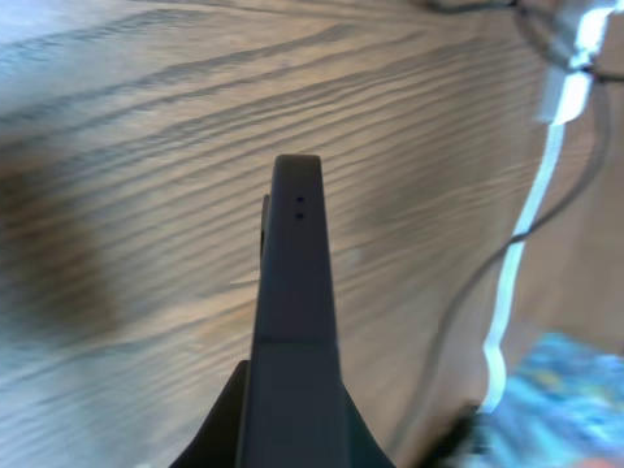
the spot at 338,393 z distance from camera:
66 mm.
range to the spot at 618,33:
585 mm.
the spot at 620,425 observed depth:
881 mm.
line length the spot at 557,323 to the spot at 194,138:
947 mm.
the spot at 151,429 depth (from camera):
196 mm.
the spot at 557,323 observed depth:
908 mm.
